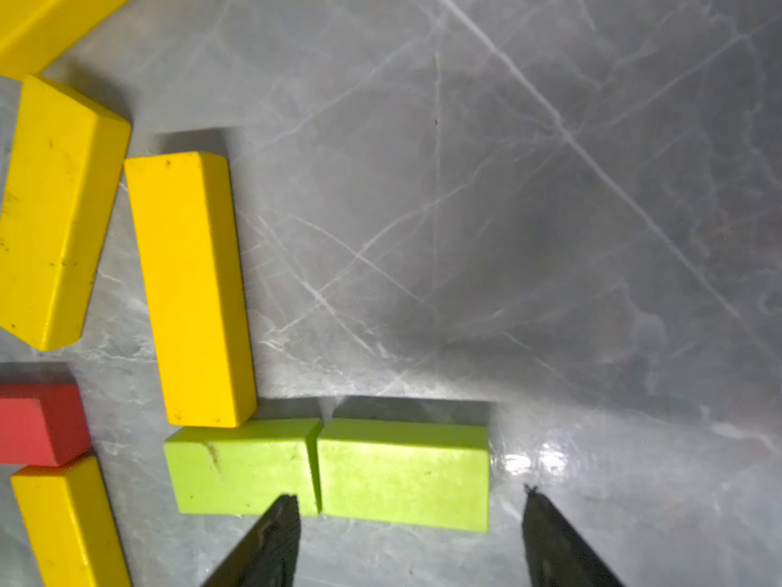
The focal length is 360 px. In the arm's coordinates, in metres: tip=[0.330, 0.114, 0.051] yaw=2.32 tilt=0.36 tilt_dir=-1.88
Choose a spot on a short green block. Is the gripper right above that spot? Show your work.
Short green block: at (400, 473)
Where the gripper would land: (415, 456)
Offset right in the image ≈ -0.006 m
Offset up in the image ≈ -0.007 m
Image right, in the arm's axes = (cos(yaw), sin(yaw)) = (cos(2.32), sin(2.32)) = (-0.681, 0.732)
Image up, in the arm's axes = (-sin(yaw), cos(yaw)) = (-0.732, -0.681)
Move = offset right × image right + offset up × image up = -0.006 × (-0.681, 0.732) + (-0.007) × (-0.732, -0.681) = (0.009, 0.000) m
New position = tip + move = (0.330, 0.114) + (0.009, 0.000) = (0.339, 0.114) m
Distance to move = √(0.009² + 0.000²) = 0.009 m
Lined up (within 0.02 m)? 0.009 < 0.02, so yes
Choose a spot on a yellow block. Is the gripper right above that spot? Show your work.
Yellow block: at (180, 187)
Where the gripper would land: (415, 456)
Offset right in the image ≈ -0.080 m
Offset up in the image ≈ 0.084 m
Image right, in the arm's axes = (cos(yaw), sin(yaw)) = (cos(2.32), sin(2.32)) = (-0.681, 0.732)
Image up, in the arm's axes = (-sin(yaw), cos(yaw)) = (-0.732, -0.681)
Move = offset right × image right + offset up × image up = -0.080 × (-0.681, 0.732) + 0.084 × (-0.732, -0.681) = (-0.007, -0.116) m
New position = tip + move = (0.330, 0.114) + (-0.007, -0.116) = (0.323, -0.002) m
Distance to move = √((-0.007)² + (-0.116)²) = 0.116 m
Lined up (within 0.02 m)? 0.116 ≥ 0.02, so no
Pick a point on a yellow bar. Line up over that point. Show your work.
Yellow bar: at (59, 495)
Where the gripper would land: (415, 456)
Offset right in the image ≈ -0.154 m
Offset up in the image ≈ -0.033 m
Image right, in the arm's axes = (cos(yaw), sin(yaw)) = (cos(2.32), sin(2.32)) = (-0.681, 0.732)
Image up, in the arm's axes = (-sin(yaw), cos(yaw)) = (-0.732, -0.681)
Move = offset right × image right + offset up × image up = -0.154 × (-0.681, 0.732) + (-0.033) × (-0.732, -0.681) = (0.129, -0.090) m
New position = tip + move = (0.330, 0.114) + (0.129, -0.090) = (0.459, 0.024) m
Distance to move = √(0.129² + (-0.090)²) = 0.157 m
Lined up before moving (within 0.02 m)? 0.157 ≥ 0.02, so no
